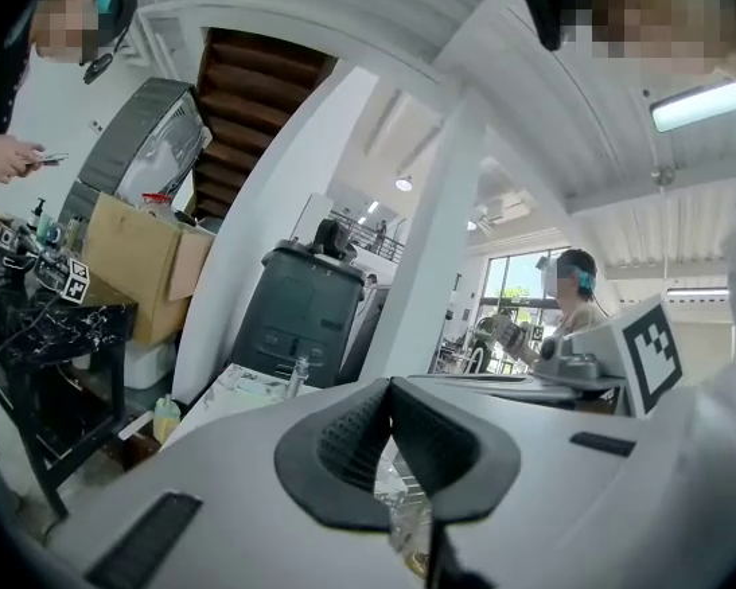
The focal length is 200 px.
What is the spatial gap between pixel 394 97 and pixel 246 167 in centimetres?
348.9

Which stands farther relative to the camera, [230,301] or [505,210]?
[505,210]

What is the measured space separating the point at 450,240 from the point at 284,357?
3.163ft

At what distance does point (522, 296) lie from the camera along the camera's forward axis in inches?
202.16

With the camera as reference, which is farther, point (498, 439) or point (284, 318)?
point (284, 318)

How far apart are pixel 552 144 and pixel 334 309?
2.15 meters

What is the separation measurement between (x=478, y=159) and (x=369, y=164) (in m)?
5.38

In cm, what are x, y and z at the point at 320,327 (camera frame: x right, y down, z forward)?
(-23.7, 16.6, 101.5)

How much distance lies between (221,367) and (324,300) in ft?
2.89

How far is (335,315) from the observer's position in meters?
1.05

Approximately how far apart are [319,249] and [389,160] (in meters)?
5.53

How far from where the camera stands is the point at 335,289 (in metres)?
1.04

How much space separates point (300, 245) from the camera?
92.5cm

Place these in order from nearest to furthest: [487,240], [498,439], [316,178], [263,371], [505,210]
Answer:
[498,439] < [263,371] < [316,178] < [505,210] < [487,240]

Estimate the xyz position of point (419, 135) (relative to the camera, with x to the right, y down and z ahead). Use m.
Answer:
(1.139, -3.759, 3.877)

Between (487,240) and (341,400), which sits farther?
(487,240)

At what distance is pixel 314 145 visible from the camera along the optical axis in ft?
4.08

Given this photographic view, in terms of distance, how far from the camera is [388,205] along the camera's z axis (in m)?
5.74

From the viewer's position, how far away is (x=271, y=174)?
2.725 feet

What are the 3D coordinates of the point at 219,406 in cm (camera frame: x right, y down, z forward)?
(-39.8, 30.2, 45.2)

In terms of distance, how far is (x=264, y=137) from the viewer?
1568 mm

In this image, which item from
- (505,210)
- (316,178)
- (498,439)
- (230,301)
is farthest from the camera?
(505,210)

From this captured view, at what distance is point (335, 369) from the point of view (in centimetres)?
105.4
